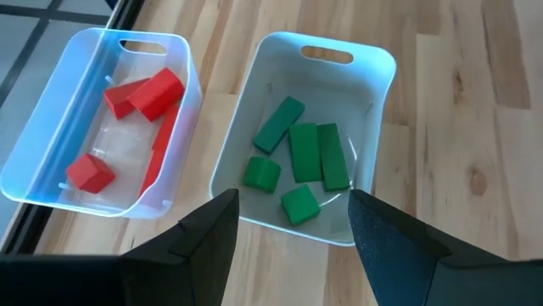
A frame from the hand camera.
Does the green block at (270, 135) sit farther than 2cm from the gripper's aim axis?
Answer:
Yes
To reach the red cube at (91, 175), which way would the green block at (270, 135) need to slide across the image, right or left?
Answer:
left
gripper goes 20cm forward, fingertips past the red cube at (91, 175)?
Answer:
Yes
